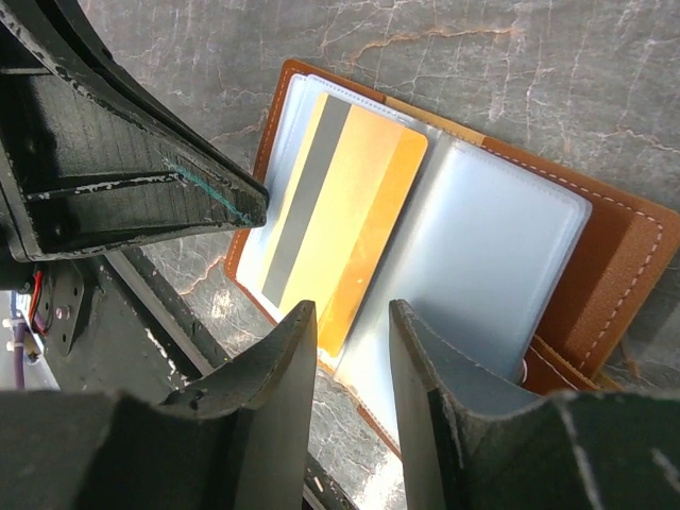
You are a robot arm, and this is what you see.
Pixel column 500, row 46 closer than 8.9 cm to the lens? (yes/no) No
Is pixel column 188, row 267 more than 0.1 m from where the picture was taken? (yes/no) Yes
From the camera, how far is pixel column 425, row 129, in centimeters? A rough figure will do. 14 cm
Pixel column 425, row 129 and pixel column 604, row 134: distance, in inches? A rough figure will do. 2 in
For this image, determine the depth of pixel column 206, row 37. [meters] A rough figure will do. 0.24 m
